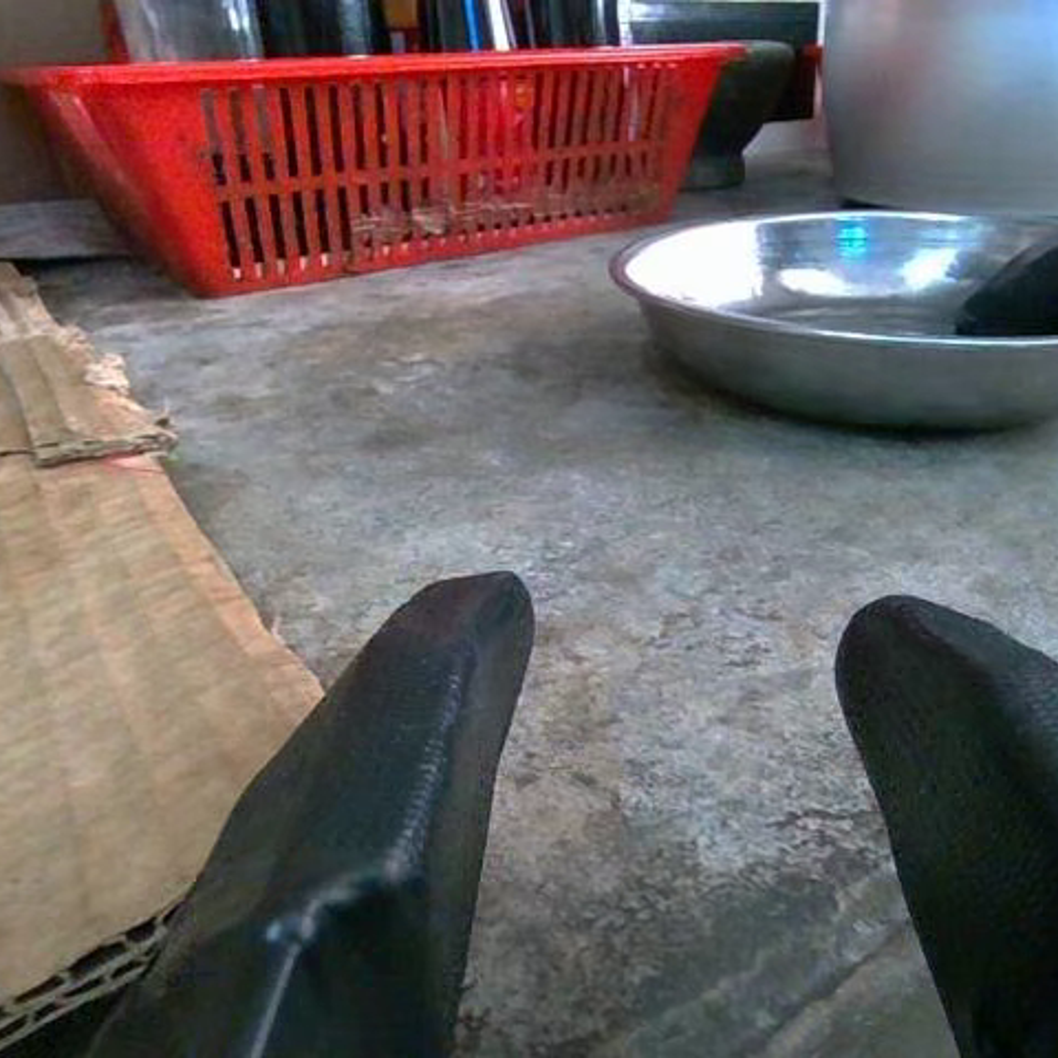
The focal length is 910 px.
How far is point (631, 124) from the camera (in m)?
0.440
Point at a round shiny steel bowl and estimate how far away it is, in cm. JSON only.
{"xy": [827, 292], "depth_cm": 31.0}
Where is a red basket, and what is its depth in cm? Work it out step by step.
Position in the image: (278, 170)
Edge pixels: (372, 59), (379, 268)
Size in pixels = √((379 − 372)² + (268 − 59)²) = 209 px
Actual size ≈ 8.5 cm
Depth = focal length × actual size / size in pixels = 910 × 8.5 / 209 = 37.0 cm
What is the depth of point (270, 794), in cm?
6.9
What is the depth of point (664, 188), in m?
0.475
